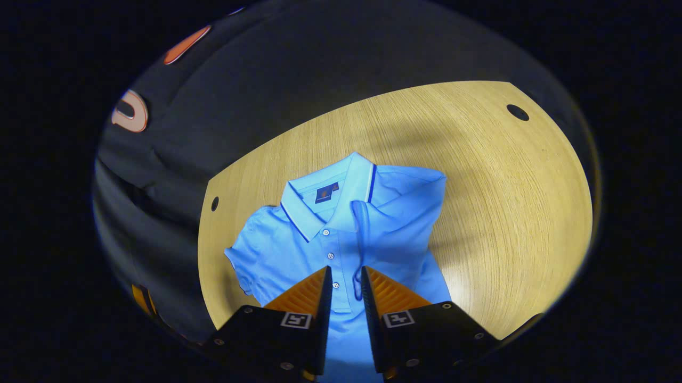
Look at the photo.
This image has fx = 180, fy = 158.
Does point (248, 124) appear deeper in the image than the collar near (302, 214)?
A. Yes
B. No
-> A.
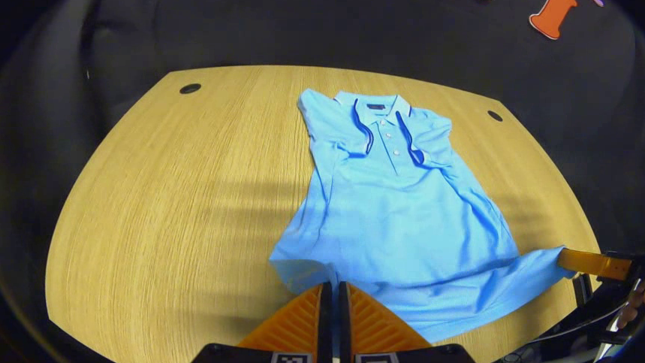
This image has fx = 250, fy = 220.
Does point (293, 66) appear deeper in the image than the light wooden table near (155, 211)?
A. No
B. Yes
-> B.
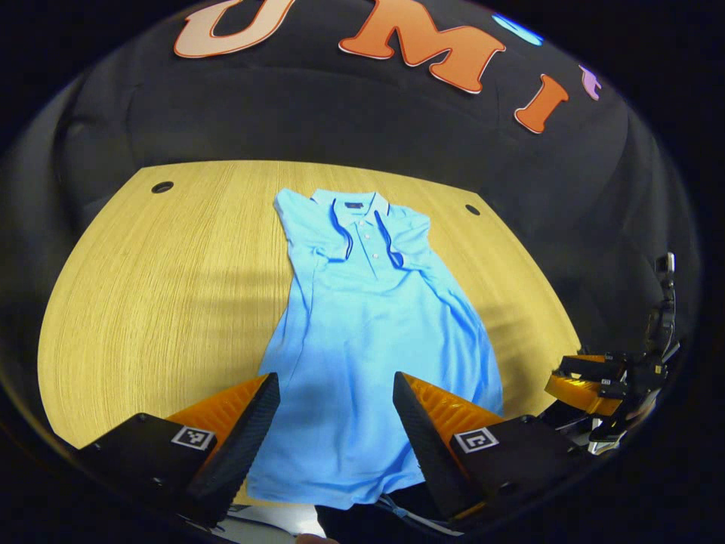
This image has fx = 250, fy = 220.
Does the shirt near (375, 326) appear deeper in the image than point (513, 290)?
A. Yes
B. No
-> B.
